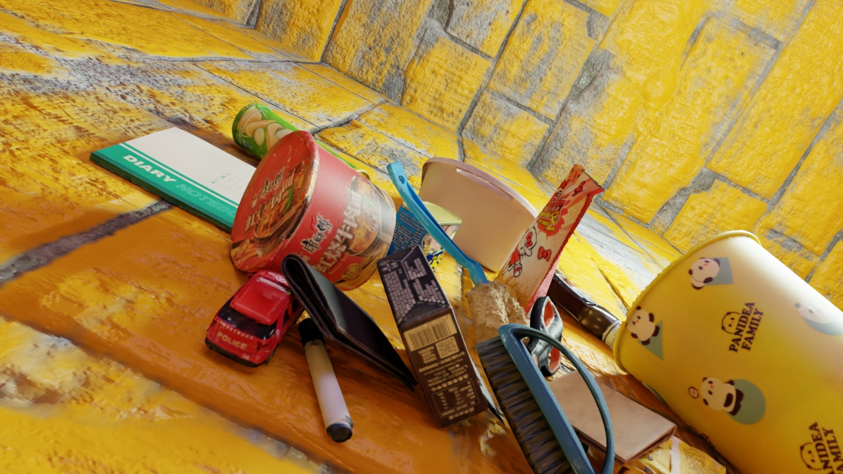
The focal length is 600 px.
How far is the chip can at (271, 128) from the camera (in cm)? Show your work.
Opposite edges: (251, 103), (367, 177)
Actual span parallel to the image plane ~ 19.4 cm
Span in the image = sqrt((367 - 251)**2 + (177 - 103)**2) = 138 px
Depth = focal length * actual span / span in the image = 600 * 19.4 / 138 = 84.3 cm
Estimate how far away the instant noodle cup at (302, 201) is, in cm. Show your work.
Opposite edges: (247, 185), (386, 254)
Actual span parallel to the image plane ~ 14.7 cm
Span in the image = sqrt((386 - 247)**2 + (254 - 185)**2) = 155 px
Depth = focal length * actual span / span in the image = 600 * 14.7 / 155 = 56.9 cm
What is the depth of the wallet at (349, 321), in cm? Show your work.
Opposite edges: (281, 265), (416, 384)
Actual span parallel to the image plane ~ 14.4 cm
Span in the image = sqrt((416 - 281)**2 + (384 - 265)**2) = 180 px
Depth = focal length * actual span / span in the image = 600 * 14.4 / 180 = 48.0 cm
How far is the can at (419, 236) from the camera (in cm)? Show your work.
Opposite edges: (397, 212), (456, 233)
Actual span parallel to the image plane ~ 7.6 cm
Span in the image = sqrt((456 - 397)**2 + (233 - 212)**2) = 63 px
Depth = focal length * actual span / span in the image = 600 * 7.6 / 63 = 72.4 cm
